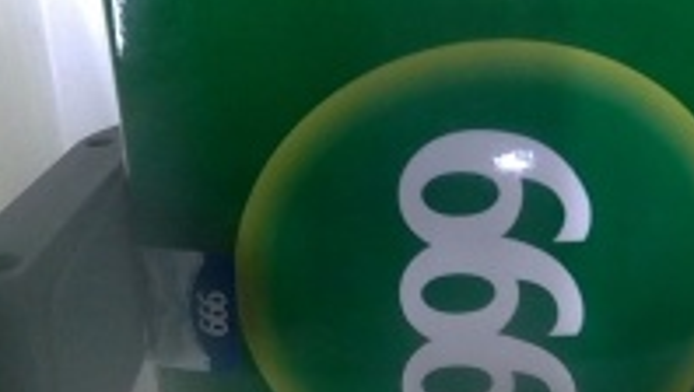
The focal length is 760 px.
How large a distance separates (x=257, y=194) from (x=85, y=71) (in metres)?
0.10

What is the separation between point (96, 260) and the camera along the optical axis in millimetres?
78

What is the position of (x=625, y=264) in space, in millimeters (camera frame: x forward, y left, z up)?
(77, -29, -7)

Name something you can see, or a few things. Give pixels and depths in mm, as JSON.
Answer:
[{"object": "green box", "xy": [485, 201], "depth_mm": 75}]

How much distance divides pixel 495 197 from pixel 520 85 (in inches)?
0.46

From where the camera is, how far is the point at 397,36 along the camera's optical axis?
0.07m

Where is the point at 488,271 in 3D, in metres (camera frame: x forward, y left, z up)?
(0.078, -0.015, -0.008)

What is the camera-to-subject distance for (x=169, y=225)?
82 mm

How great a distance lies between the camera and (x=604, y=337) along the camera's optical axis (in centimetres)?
8.1

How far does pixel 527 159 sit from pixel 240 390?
4.1 centimetres

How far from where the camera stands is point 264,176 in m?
0.08

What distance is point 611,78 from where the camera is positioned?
7.0 centimetres

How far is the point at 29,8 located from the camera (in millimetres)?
163

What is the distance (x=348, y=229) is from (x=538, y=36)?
1.06 inches

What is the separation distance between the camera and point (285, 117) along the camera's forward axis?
0.07 metres
